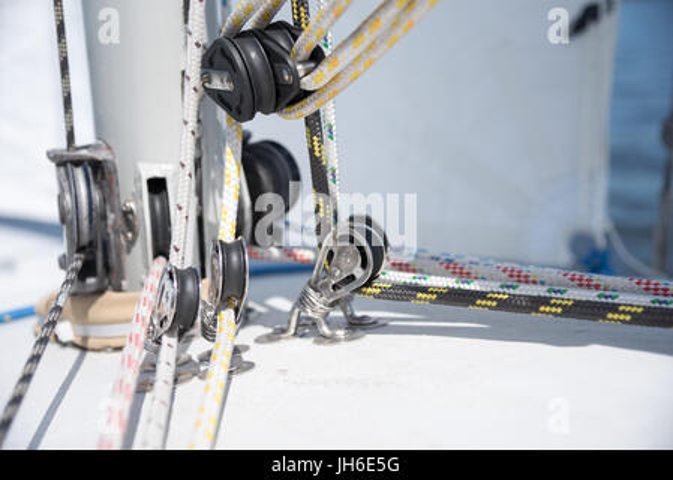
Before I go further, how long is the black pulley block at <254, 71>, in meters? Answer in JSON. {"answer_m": 0.065}
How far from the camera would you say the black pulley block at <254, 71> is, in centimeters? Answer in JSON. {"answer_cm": 49.3}
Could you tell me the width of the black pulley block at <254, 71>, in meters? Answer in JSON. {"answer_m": 0.046}
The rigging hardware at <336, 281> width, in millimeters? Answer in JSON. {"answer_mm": 48}
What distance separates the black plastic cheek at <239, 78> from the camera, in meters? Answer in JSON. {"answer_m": 0.494}
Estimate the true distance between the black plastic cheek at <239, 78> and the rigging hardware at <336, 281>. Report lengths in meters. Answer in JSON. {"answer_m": 0.132}
